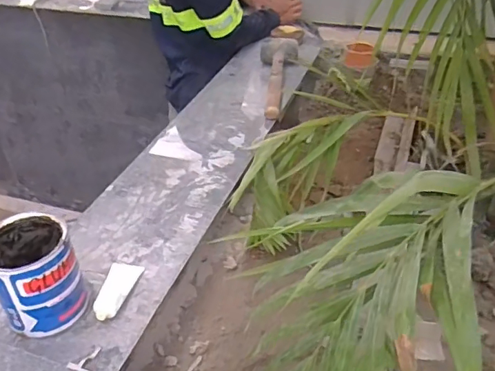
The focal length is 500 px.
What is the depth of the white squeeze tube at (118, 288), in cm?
66.9
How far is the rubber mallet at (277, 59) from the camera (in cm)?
116.7
